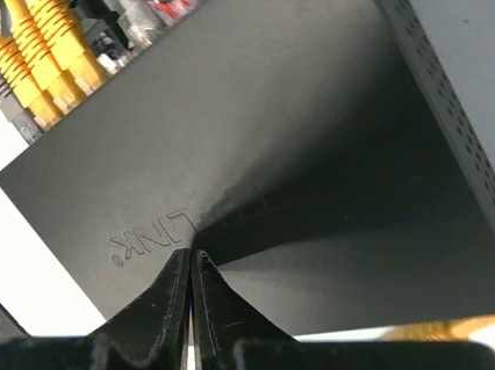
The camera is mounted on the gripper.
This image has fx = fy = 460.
[request] How far is the red plug at column 167, row 7 laterally from where the fingertips are?
[reply] 0.6 cm left, roughly.
[request] The distance from the gripper fingertips to the yellow plugs at column 44, row 53 is what?
[reply] Close to 8.3 cm.
[request] What's the approach-axis offset to the red plug at column 167, row 7 from the fingertips?
[reply] Roughly 3.5 cm ahead of the tips.
